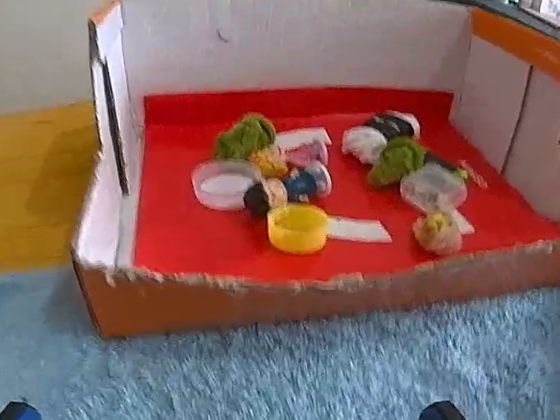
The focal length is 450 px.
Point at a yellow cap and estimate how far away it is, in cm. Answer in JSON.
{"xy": [295, 225], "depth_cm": 23.2}
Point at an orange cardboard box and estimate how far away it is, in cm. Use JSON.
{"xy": [508, 79], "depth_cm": 25.8}
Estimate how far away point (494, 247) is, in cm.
21.9
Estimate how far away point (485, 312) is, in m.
0.195
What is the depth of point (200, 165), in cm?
28.8
